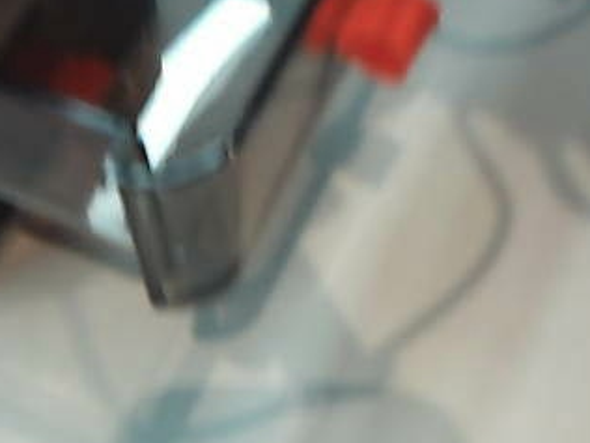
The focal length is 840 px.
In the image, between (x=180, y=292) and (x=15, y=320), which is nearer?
(x=180, y=292)

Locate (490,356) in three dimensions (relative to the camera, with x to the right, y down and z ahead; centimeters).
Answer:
(5.0, 3.5, 22.0)

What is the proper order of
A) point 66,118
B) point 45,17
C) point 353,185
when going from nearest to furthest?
point 66,118, point 45,17, point 353,185

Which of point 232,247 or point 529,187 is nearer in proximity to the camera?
point 232,247

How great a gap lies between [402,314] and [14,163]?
4.35 inches

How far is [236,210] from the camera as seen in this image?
154 millimetres

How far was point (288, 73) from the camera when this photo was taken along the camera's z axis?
6.11 inches

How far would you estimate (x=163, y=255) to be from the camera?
156 mm

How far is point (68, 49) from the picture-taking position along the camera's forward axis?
223 millimetres

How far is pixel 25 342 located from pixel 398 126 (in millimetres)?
126

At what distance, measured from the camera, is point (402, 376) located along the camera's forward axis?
0.710 ft

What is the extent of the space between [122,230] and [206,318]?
0.229ft

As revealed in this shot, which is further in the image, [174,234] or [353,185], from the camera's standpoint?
[353,185]

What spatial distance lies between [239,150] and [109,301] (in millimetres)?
99

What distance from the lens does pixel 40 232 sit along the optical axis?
0.784 ft

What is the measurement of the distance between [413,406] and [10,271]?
116 millimetres

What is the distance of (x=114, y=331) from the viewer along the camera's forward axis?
222mm

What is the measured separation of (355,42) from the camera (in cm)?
17.3

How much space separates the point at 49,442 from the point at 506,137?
156 mm

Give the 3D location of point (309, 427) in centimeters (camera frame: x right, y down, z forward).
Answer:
(0.4, 5.1, 20.8)

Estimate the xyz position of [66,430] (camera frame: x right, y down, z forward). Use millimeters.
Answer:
(-58, 53, 206)

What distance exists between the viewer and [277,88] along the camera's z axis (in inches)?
5.99

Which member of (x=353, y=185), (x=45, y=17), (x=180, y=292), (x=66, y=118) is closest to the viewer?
(x=66, y=118)
